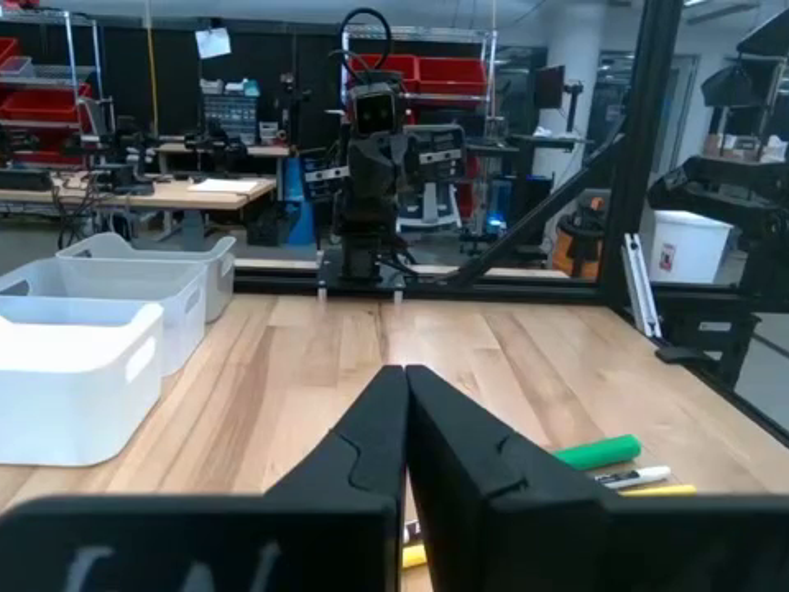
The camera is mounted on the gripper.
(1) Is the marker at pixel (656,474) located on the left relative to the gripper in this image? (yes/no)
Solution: No.
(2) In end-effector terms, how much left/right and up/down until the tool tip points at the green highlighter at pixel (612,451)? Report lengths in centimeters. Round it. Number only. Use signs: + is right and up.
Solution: [18, -19]
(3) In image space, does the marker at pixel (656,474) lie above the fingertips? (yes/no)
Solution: No.
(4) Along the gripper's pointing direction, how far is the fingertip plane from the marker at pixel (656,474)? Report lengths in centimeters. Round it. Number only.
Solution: 23
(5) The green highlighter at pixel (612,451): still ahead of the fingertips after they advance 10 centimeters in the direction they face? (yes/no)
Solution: Yes.
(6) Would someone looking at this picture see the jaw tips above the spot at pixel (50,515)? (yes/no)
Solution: Yes.
